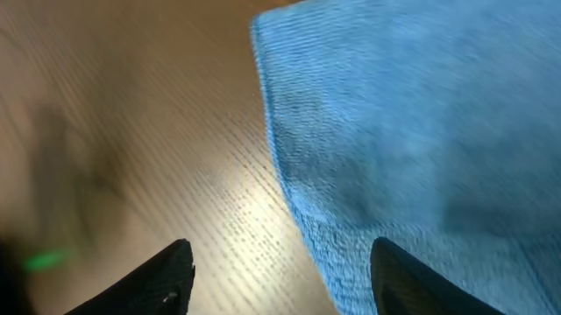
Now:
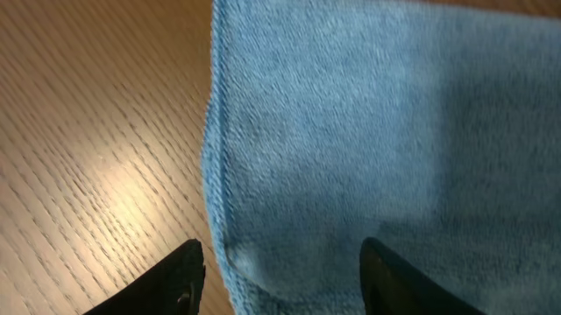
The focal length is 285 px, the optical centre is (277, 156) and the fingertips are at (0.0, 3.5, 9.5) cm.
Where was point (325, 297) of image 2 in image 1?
[374, 229]
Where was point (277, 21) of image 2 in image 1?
[292, 27]
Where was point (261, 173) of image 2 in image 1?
[304, 135]
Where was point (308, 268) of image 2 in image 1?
[351, 202]
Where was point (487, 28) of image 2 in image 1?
out of view
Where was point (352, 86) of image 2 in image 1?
[359, 55]
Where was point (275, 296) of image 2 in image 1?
[329, 226]
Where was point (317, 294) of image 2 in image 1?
[364, 224]
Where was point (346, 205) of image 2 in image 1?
[378, 149]
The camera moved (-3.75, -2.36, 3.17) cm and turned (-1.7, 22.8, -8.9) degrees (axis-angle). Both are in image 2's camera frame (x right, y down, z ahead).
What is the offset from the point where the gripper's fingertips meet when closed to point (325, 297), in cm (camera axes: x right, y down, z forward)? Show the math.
Same point in image 1: (374, 229)
Lens distortion: small
Corrected for the turn = (374, 229) rotated by (1.7, -22.8, 8.9) degrees = (246, 222)
Shift in x = 246 − 325 = -79 px
Pixels from centre = 246 − 277 = -31 px
Depth = (focal length × move right − pixels from centre × move ahead) ÷ shift = (285 × (-3.75) − (-31) × 3.17) ÷ (-79) = (-1068.75 − (-98.27)) ÷ (-79) = -970.48 ÷ (-79) = 12.3 cm
Right of the camera = (x − centre x) × depth ÷ focal length = (325 − 277) × 12.3 ÷ 285 = 2.1 cm
Down from the camera = (y − centre y) × depth ÷ focal length = (297 − 156) × 12.3 ÷ 285 = 6.1 cm
From the fingertips = (right, down, depth) − fingertips = (2.1, 6.1, 12.3) − (0.0, 3.5, 9.5) = (2.1, 2.6, 2.8) cm
Between the fingers? no
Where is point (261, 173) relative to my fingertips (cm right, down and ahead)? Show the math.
Same point in image 1: (304, 135)
Lens distortion: small
Corrected for the turn = (304, 135) rotated by (1.7, -22.8, 8.9) degrees = (192, 121)
Shift in x = 192 − 261 = -69 px
Pixels from centre = 192 − 277 = -85 px
Depth = (focal length × move right − pixels from centre × move ahead) ÷ shift = (285 × (-3.75) − (-85) × 3.17) ÷ (-69) = (-1068.75 − (-269.45)) ÷ (-69) = -799.3 ÷ (-69) = 11.6 cm
Right of the camera = (x − centre x) × depth ÷ focal length = (261 − 277) × 11.6 ÷ 285 = -0.7 cm
Down from the camera = (y − centre y) × depth ÷ focal length = (173 − 156) × 11.6 ÷ 285 = 0.7 cm
From the fingertips = (right, down, depth) − fingertips = (-0.7, 0.7, 11.6) − (0.0, 3.5, 9.5) = (-0.7, -2.8, 2.1) cm
Between the fingers? no
